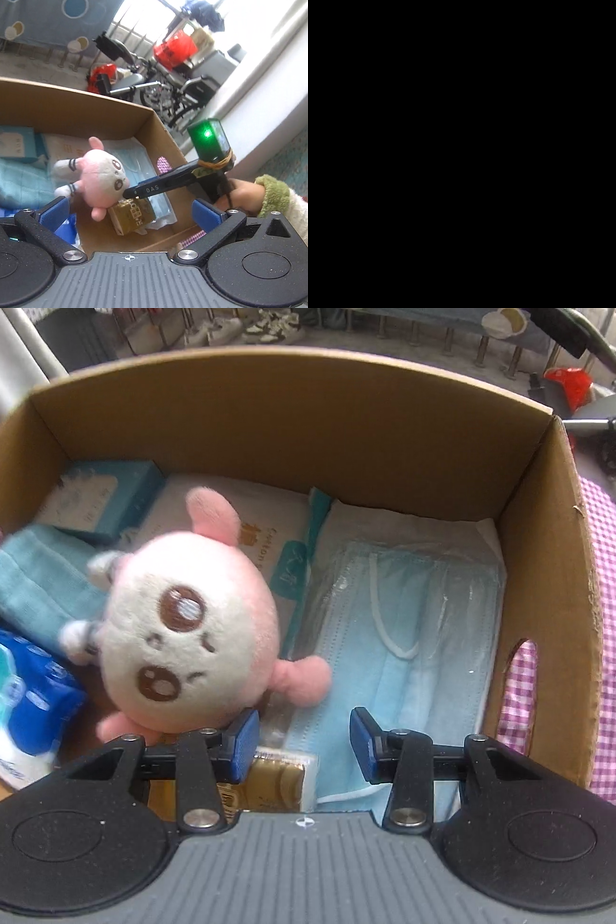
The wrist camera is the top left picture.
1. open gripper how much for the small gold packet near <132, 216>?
0.052 m.
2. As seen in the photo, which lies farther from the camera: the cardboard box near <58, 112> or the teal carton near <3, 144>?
The cardboard box.
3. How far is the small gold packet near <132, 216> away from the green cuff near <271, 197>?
0.220 m.
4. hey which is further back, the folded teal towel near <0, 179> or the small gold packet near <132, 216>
The small gold packet.
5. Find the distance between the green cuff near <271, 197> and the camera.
0.229 m.
